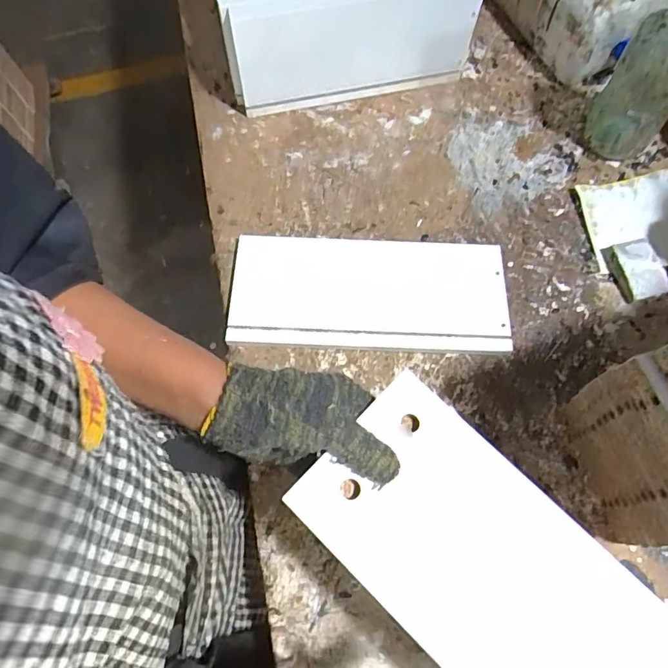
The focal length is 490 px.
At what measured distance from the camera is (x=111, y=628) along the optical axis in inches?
8.64

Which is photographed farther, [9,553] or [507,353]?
[507,353]

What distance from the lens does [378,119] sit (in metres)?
0.616

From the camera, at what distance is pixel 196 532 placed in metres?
0.371

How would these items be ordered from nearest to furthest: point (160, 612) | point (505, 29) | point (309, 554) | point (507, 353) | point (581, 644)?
point (160, 612) < point (581, 644) < point (309, 554) < point (507, 353) < point (505, 29)

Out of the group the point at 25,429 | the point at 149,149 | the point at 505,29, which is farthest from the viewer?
the point at 149,149

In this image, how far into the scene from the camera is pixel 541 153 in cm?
58.3

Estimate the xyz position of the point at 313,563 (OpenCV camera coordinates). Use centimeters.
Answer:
(-1.8, 20.3, 42.9)

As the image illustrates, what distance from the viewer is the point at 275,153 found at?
60.4 cm

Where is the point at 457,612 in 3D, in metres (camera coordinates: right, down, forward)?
(0.083, 0.186, 0.325)

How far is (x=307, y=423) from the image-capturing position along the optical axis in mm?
315

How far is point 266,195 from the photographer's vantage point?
58.0cm

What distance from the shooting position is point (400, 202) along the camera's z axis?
57.4cm

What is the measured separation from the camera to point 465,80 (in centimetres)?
62.3

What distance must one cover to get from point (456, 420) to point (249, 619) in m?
0.281

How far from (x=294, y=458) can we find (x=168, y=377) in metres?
0.111

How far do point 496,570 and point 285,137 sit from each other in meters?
0.523

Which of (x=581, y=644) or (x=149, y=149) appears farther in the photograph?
(x=149, y=149)

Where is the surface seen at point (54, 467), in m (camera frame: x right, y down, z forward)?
(-0.098, 0.047, 0.171)

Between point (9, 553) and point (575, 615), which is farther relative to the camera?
point (575, 615)

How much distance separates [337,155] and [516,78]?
0.827 feet

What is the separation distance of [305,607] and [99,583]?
253mm

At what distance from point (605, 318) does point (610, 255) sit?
7.1cm
